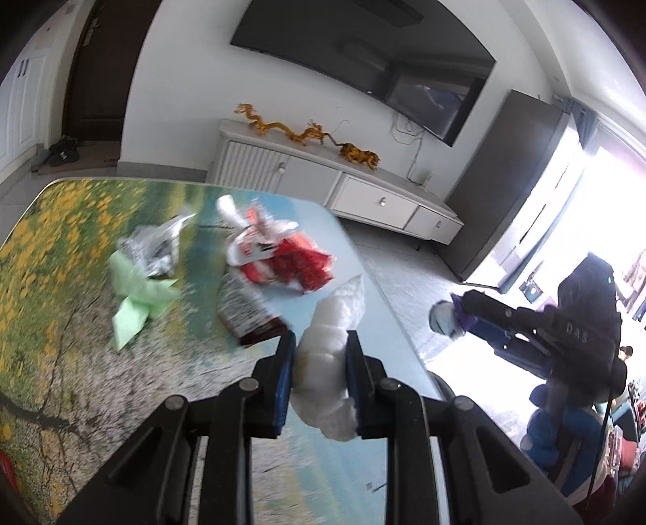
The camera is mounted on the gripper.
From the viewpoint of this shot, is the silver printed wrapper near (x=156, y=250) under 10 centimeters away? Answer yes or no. No
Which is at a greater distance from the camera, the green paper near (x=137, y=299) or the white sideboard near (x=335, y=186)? white sideboard
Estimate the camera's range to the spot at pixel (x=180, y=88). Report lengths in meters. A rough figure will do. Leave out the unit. 0.85
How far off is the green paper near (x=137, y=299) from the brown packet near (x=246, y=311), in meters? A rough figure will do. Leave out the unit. 0.10
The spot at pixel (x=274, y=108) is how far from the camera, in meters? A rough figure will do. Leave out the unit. 1.09
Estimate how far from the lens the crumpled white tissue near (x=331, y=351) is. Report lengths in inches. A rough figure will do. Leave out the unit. 4
